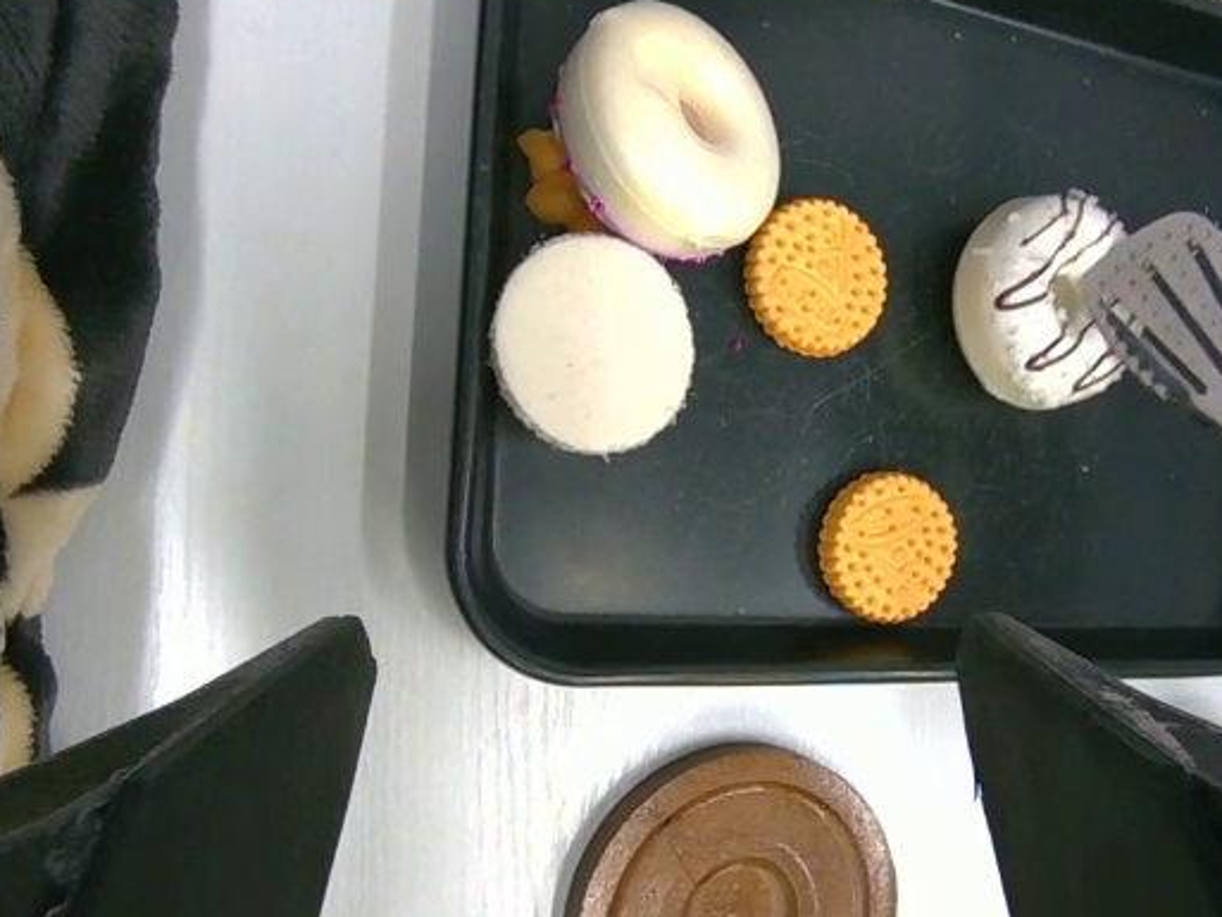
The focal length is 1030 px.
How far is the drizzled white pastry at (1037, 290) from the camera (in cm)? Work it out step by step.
Real size ≈ 6.9 cm
Edge pixels: (1036, 411), (1039, 196)
Size in pixels = sqrt((1039 - 1036)^2 + (411 - 196)^2) = 215 px
Depth = focal length * real size / size in pixels = 1030 * 6.9 / 215 = 33.1 cm
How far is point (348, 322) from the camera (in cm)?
27.6
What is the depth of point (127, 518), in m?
0.257
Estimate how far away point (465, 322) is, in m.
0.264
